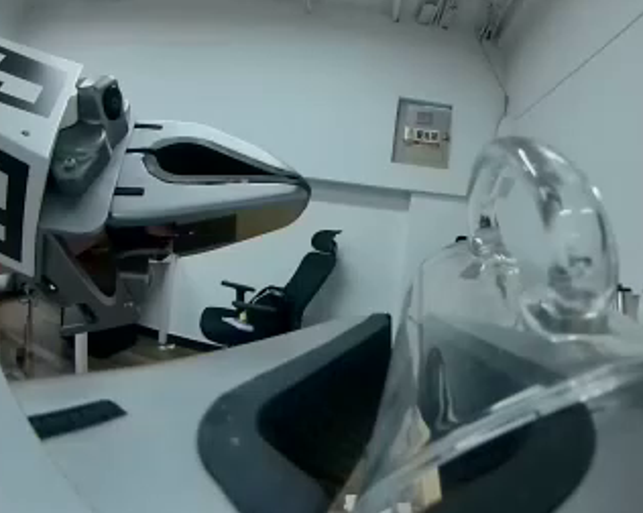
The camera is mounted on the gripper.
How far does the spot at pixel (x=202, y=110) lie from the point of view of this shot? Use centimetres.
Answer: 230.0 centimetres.
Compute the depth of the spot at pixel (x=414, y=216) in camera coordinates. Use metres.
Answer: 2.203 metres.
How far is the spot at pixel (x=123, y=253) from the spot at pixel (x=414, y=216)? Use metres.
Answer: 2.196 metres.
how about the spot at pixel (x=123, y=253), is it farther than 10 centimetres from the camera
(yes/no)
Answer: Yes.
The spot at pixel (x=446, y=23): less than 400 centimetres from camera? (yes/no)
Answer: Yes.
